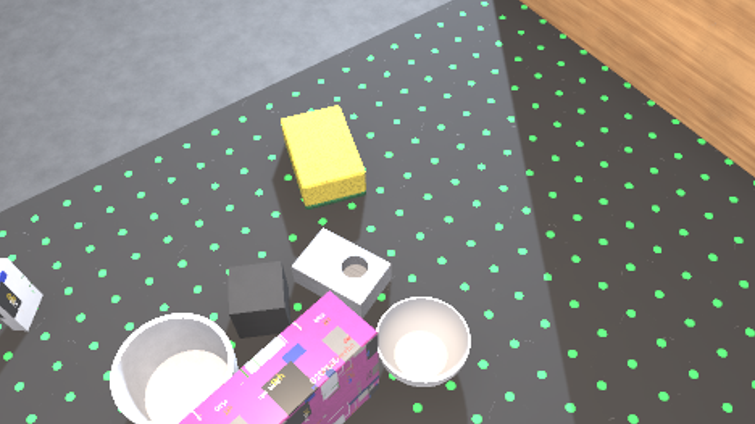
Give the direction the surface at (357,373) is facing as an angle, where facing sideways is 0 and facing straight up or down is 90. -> Roughly 0 deg
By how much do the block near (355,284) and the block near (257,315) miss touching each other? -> Roughly 9 mm
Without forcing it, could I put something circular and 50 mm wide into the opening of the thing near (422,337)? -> Yes
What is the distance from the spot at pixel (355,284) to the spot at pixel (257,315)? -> Roughly 98 mm
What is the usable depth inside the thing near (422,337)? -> Roughly 36 mm
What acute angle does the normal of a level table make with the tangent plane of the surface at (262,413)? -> Roughly 90 deg
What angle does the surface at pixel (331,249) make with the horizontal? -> Roughly 0 deg
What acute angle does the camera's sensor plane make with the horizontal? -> Roughly 37 deg
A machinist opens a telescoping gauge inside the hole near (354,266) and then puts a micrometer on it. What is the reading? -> Roughly 26 mm
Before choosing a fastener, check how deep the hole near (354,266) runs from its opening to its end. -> Roughly 16 mm
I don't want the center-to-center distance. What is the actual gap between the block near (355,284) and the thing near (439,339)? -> Roughly 27 mm
